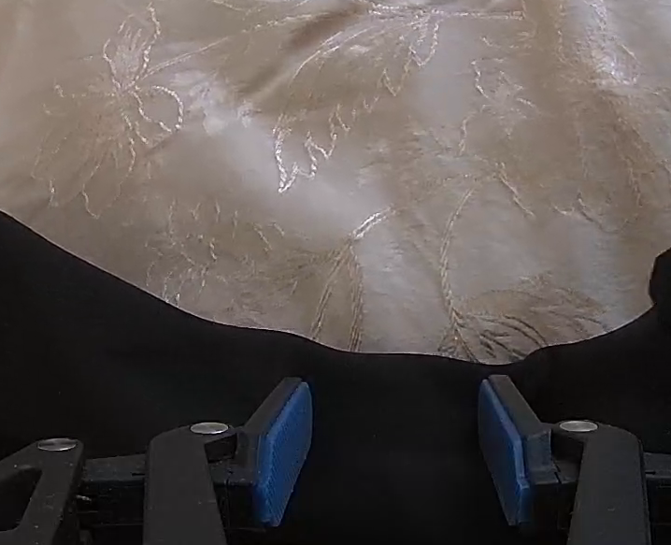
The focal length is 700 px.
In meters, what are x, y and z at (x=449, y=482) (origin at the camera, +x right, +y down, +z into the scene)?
(0.023, 0.045, 0.139)

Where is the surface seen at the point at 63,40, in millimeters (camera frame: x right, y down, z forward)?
(-112, -91, 250)

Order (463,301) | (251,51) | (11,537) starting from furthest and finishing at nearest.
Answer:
(251,51) → (463,301) → (11,537)

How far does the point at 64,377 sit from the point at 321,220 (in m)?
0.09

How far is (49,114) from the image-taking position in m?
0.24

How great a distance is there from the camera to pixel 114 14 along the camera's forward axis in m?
0.25

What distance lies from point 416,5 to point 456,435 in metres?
0.15

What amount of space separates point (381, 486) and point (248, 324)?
68mm

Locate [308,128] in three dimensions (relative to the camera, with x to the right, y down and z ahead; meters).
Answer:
(-0.009, -0.045, 0.211)

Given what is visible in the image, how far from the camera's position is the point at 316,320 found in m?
0.19

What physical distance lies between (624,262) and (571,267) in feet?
0.05

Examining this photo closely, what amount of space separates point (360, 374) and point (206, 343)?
3.5 centimetres

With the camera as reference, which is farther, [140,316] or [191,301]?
[191,301]

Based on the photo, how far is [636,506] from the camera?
7.6 cm

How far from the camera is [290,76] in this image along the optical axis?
0.719 feet

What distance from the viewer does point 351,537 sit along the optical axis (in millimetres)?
141

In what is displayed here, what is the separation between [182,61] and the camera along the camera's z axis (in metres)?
0.23

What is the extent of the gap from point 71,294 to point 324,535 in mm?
80

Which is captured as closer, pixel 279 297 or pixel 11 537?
pixel 11 537

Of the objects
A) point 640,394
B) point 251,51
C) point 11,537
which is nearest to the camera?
point 11,537

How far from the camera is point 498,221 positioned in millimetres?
190

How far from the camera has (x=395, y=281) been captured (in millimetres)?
189

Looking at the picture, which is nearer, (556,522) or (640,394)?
(556,522)
